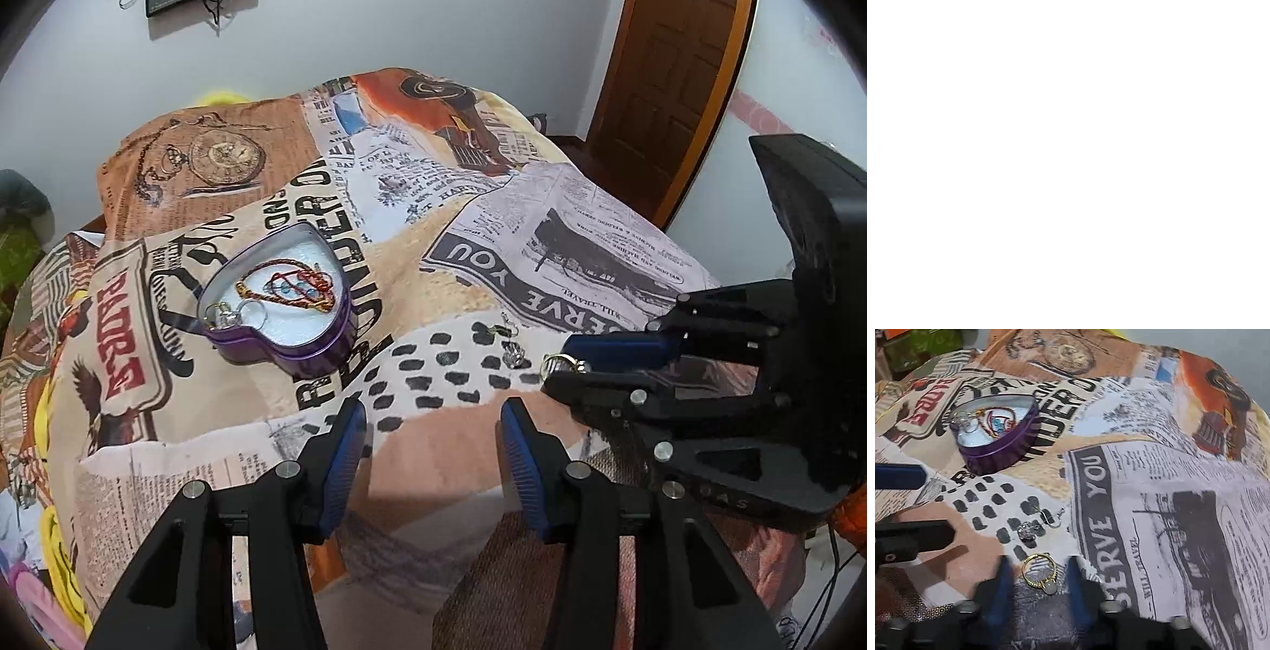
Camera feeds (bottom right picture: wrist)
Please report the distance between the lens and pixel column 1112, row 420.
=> I'd estimate 26.1 cm.
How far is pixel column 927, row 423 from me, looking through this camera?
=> 25.8 cm or so.
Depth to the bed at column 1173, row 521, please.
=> Approximately 16.8 cm.
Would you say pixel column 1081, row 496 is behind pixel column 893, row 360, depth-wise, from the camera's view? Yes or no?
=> no
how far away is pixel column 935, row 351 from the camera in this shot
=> Pixel column 935, row 351 sits about 115.2 cm away.
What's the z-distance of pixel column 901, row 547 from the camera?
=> 7.8 cm or so.
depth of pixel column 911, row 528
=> Looks like 8.6 cm.
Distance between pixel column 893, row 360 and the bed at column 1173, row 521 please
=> They're about 191.0 cm apart.
